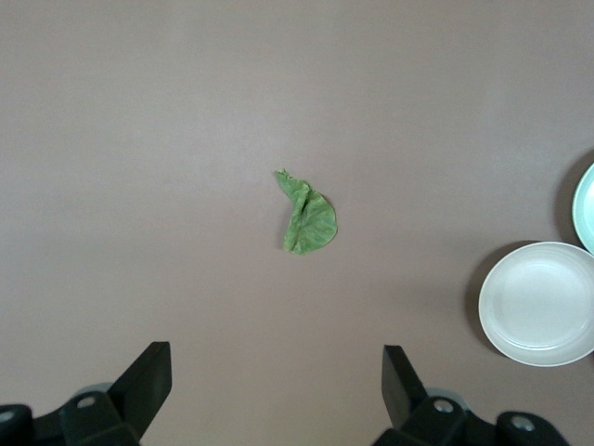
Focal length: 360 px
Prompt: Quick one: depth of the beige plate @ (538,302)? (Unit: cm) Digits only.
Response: 56.7

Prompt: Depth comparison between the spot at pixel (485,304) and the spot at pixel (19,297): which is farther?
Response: spot at pixel (19,297)

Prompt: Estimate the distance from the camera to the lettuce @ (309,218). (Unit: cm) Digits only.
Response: 59.8

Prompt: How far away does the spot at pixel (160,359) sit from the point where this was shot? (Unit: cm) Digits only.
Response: 13.9

